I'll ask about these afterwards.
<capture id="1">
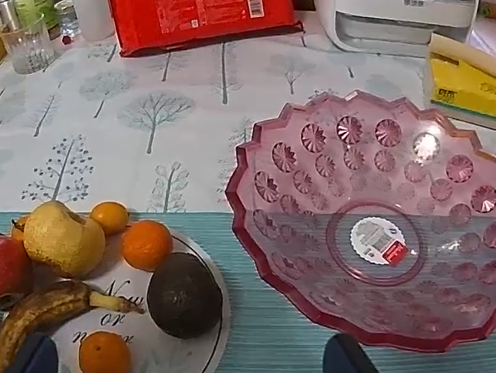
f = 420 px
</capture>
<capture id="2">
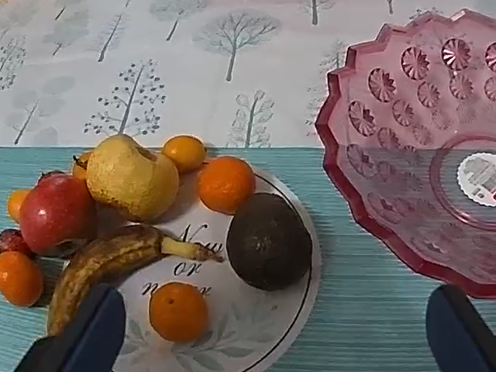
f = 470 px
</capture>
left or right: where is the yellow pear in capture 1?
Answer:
Left.
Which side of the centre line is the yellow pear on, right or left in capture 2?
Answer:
Left.
